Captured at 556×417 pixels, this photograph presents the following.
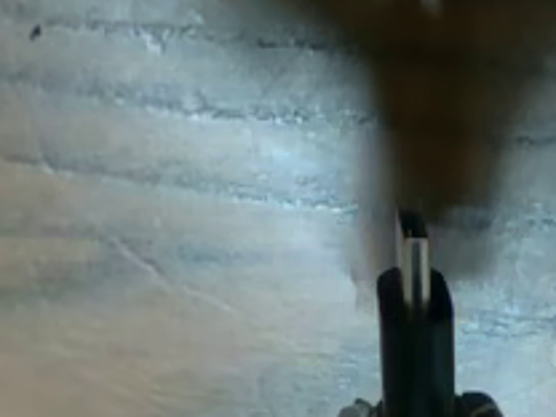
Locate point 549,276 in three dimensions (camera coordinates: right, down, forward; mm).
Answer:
(32, 8, 101)

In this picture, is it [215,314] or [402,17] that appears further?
[215,314]

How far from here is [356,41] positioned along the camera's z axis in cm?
8.3

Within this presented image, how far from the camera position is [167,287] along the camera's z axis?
0.363ft

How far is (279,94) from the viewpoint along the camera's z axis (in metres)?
0.09

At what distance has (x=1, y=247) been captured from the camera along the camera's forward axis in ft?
0.36

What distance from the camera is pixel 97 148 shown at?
9.6 centimetres

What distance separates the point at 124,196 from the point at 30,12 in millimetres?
24

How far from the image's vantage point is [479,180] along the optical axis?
0.302 ft

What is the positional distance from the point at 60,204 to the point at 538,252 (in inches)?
2.17

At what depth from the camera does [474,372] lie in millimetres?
115

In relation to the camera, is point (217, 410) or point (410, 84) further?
point (217, 410)

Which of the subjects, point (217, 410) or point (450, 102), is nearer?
point (450, 102)

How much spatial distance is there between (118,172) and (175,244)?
0.039 ft

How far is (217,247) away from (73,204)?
1.7cm

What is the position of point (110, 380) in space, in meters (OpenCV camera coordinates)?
(-0.022, 0.024, 0.126)

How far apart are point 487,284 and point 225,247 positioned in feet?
0.10

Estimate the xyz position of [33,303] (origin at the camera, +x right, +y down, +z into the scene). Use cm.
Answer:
(-3.0, 1.2, 11.6)

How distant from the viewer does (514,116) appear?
86 millimetres

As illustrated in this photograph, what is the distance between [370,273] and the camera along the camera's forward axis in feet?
0.34

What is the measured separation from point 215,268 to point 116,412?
37 mm
